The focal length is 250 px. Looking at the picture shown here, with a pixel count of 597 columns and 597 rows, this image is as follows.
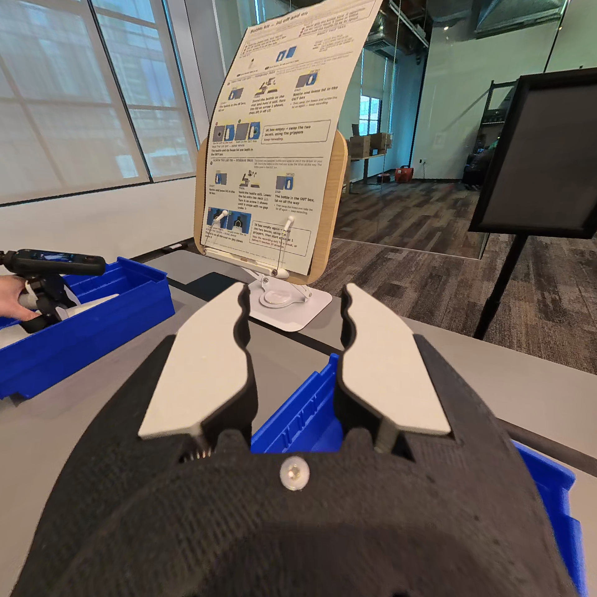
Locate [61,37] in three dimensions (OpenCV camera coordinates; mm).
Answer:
(-1953, -2150, 2063)

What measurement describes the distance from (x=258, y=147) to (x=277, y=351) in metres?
0.354

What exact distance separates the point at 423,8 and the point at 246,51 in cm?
661.8

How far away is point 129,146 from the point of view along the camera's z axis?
2.624 m

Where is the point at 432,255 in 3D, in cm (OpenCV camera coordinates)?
(134.4, -43.6, 252.0)

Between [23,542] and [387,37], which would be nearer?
[23,542]

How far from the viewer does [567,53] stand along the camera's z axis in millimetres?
3718

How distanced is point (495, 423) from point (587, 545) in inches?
12.85

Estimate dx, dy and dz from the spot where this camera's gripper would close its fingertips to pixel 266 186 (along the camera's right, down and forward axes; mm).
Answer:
(-53, -184, 279)

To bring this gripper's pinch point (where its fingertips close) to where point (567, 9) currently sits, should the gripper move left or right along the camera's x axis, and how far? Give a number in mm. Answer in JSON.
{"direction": "right", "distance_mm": 3864}

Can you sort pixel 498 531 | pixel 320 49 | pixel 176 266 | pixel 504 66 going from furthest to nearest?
1. pixel 504 66
2. pixel 176 266
3. pixel 320 49
4. pixel 498 531

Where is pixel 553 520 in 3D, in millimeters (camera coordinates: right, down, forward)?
(190, 166, 187)

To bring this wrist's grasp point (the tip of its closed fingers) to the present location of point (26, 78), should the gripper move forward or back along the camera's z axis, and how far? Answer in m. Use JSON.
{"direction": "forward", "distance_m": 1.829}

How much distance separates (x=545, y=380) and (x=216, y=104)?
73.0 cm

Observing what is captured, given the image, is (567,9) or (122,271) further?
(567,9)

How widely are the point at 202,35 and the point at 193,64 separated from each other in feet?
0.916

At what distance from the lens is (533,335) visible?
145.9 cm

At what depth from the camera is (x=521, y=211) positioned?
1.977ft

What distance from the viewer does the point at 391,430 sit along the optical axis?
63mm

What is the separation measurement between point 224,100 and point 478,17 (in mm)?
6783

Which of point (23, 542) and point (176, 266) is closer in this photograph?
point (23, 542)

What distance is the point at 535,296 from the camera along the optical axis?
5.903ft

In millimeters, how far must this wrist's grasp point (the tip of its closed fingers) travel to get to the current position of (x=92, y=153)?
3305

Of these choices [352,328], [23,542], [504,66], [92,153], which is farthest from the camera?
[504,66]

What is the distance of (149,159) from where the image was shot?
9.190ft

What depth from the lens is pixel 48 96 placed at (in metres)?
2.092

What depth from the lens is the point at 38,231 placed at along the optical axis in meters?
2.187
